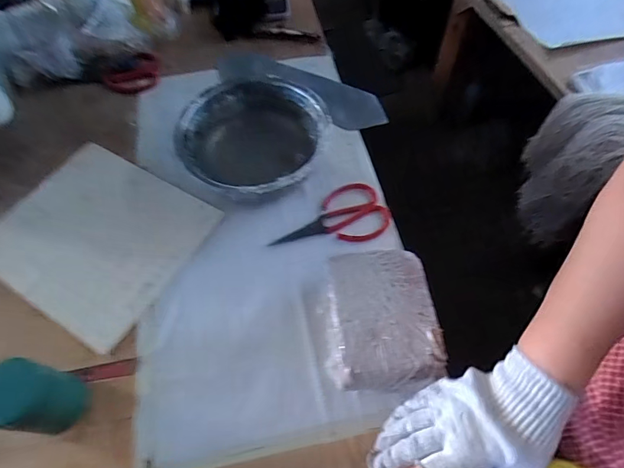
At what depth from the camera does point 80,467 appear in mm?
411

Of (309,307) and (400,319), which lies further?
(309,307)

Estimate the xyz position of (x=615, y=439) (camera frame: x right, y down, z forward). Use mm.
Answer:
(271, 184, 347)

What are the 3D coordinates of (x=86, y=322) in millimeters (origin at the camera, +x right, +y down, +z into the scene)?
(-289, 113, 498)

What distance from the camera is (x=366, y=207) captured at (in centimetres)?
57.9

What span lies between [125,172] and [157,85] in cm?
23.0

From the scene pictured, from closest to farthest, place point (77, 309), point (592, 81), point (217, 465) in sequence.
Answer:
point (217, 465), point (77, 309), point (592, 81)

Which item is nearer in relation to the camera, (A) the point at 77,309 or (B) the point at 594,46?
(A) the point at 77,309

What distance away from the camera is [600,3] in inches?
42.75

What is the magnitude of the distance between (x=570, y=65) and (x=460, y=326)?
91.9cm

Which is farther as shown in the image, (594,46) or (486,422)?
(594,46)

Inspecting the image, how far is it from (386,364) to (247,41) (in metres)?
0.71

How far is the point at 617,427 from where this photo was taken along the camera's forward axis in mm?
352

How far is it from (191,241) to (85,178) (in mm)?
225

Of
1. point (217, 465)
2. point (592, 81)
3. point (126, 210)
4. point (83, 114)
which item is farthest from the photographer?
point (592, 81)

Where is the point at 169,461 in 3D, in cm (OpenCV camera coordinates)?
(-15.1, 24.1, 41.3)

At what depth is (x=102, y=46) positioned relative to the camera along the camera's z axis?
73.9cm

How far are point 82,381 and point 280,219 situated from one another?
0.32m

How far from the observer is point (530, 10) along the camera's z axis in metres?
1.11

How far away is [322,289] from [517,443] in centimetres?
26.2

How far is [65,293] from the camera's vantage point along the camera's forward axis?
0.52 metres

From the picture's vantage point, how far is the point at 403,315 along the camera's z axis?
0.43 meters

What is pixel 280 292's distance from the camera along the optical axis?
0.51 m
